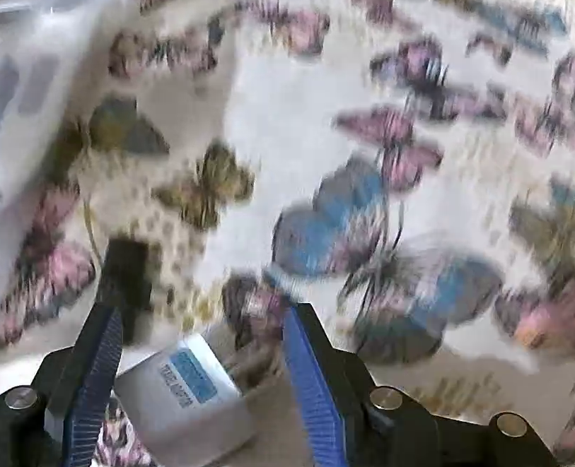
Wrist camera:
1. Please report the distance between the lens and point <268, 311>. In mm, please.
157 mm
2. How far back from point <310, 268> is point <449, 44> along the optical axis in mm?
89 mm
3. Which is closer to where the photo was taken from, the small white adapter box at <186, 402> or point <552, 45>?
the small white adapter box at <186, 402>
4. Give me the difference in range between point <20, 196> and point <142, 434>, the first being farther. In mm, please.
67 mm
